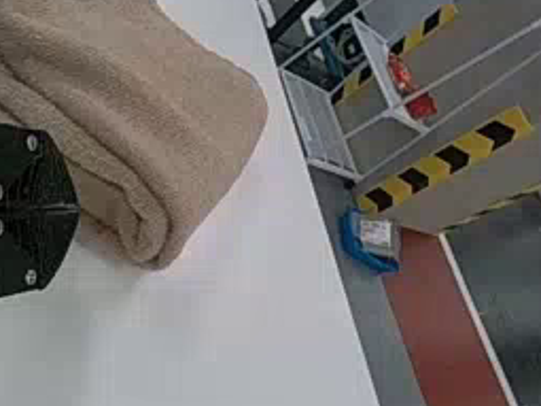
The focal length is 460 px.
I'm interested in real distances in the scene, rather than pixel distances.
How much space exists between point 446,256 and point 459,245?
0.30 metres

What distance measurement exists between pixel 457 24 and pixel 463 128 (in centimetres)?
50.2

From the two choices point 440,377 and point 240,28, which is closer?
point 240,28

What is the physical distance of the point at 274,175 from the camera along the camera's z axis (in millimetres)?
414

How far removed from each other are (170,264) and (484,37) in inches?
83.94

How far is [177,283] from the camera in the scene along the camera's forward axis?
0.28 meters

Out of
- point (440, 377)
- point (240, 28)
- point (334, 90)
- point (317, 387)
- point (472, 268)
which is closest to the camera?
point (317, 387)

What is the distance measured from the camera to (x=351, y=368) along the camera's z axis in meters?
0.36

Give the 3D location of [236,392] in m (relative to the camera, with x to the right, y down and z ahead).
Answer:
(-0.021, 0.113, 0.274)

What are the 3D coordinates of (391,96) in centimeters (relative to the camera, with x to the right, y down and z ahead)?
(48.2, -42.9, 191.1)

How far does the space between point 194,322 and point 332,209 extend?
190.7cm

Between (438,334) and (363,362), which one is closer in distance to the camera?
(363,362)

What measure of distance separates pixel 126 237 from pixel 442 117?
6.524 ft

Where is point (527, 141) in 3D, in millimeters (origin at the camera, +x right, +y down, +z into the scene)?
(1067, -257, 2017)

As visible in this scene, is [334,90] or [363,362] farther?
[334,90]

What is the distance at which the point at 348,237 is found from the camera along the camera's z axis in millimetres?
2048

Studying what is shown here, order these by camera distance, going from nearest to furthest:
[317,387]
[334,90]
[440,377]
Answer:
[317,387]
[440,377]
[334,90]

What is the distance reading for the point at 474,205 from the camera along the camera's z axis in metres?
2.52

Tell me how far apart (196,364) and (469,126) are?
1.98m

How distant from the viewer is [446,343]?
7.619 feet

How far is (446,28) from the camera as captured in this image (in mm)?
2163

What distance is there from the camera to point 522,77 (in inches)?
73.75

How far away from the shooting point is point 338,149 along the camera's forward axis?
2.30m
